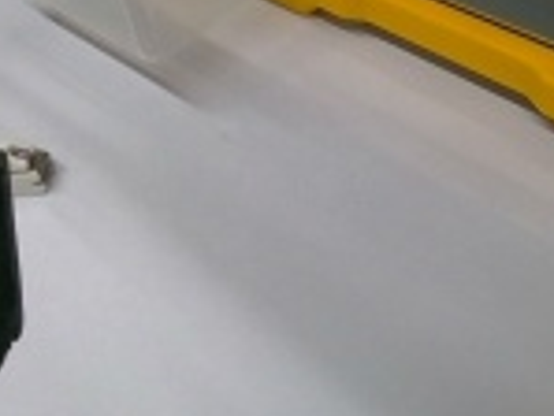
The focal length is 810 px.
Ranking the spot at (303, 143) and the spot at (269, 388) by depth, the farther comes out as the spot at (303, 143).
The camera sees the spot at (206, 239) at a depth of ten inches.
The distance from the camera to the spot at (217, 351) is nine inches.
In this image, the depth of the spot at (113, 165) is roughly eleven inches.
